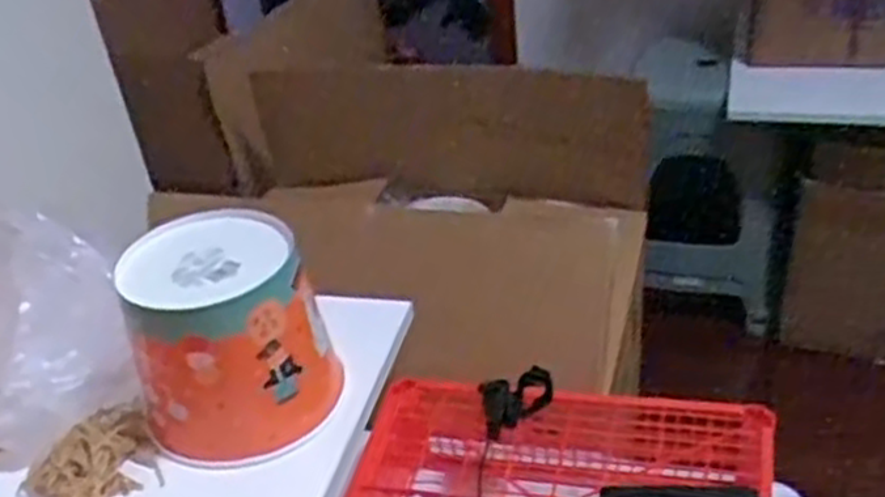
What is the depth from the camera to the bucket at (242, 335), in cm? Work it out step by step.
Edge pixels: (198, 212), (262, 456)
Actual size across the line of sight ≈ 19.4 cm
Size in pixels = √((262 − 198)² + (456 − 212)²) = 252 px
Focal length ≈ 940 px
Depth = focal length × actual size ÷ size in pixels = 940 × 19.4 ÷ 252 = 72.4 cm
